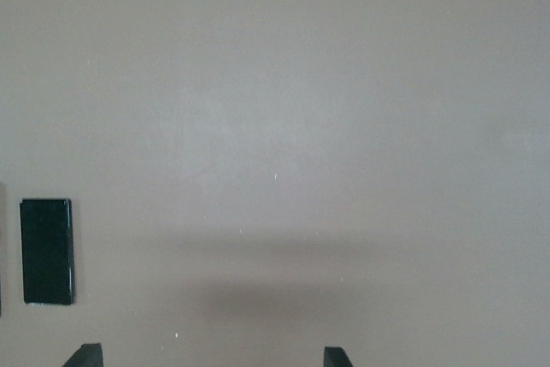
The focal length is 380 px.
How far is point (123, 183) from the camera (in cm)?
53.8
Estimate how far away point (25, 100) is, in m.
0.53
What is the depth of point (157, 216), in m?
0.54
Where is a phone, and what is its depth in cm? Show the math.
Position in the image: (44, 216)
Endpoints: (45, 199), (48, 303)
Span in pixels = sqrt((48 - 45)^2 + (303 - 199)^2) = 104 px
True span ≈ 15.4 cm
Depth = focal length * true span / span in pixels = 380 * 15.4 / 104 = 56.3 cm
